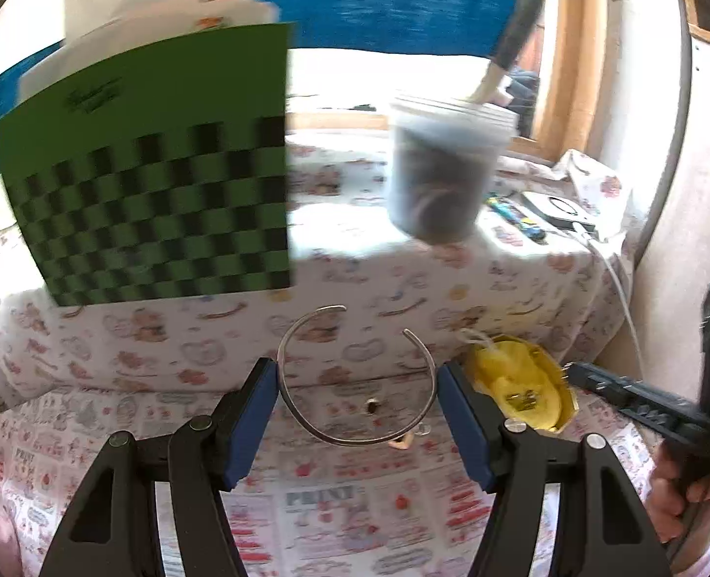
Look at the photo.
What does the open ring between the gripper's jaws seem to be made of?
Shiny metal
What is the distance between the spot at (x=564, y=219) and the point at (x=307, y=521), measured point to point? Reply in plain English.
Around 362 mm, point to point.
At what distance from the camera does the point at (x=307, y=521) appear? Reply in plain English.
Its depth is about 173 mm.
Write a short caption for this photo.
Gripper jaws around an open ring
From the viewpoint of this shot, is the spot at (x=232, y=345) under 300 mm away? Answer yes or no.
Yes
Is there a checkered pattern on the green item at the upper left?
Yes, the green item has a black checkered pattern.
